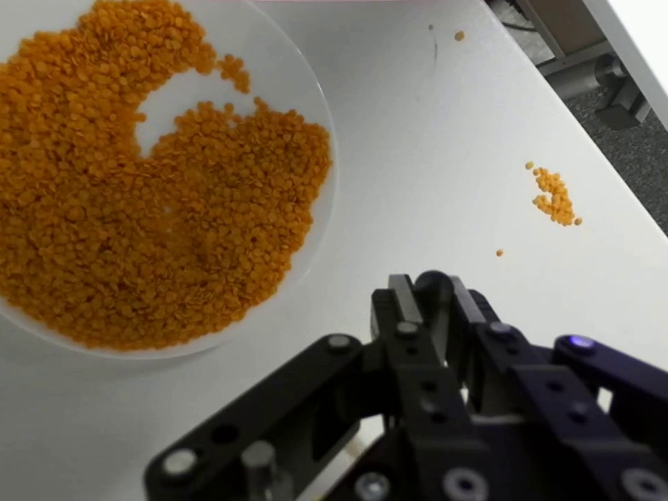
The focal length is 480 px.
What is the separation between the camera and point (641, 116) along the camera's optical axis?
1.867 ft

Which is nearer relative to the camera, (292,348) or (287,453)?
(287,453)

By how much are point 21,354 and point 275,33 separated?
20.7cm

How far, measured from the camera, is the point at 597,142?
55.68 inches

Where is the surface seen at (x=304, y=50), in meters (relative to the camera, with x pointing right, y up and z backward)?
(-0.016, 0.110, -0.260)

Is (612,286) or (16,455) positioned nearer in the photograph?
(16,455)

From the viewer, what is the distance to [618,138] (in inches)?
56.31

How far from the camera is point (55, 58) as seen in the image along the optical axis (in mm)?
221

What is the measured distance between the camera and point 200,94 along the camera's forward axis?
0.244m

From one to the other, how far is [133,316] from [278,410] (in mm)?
166

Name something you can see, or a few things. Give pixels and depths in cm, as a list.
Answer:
- plate (266, 44): 24.6 cm
- white counter (429, 175): 28.7 cm

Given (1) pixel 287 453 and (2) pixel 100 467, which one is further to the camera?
(2) pixel 100 467

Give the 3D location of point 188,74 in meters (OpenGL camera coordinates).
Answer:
(-0.074, 0.090, -0.242)

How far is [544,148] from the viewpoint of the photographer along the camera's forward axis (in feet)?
1.006

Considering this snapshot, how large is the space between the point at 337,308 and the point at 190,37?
164mm

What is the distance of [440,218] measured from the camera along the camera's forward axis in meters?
0.291

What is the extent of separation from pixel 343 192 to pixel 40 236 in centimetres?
15.4

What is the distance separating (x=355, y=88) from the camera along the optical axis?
10.62 inches
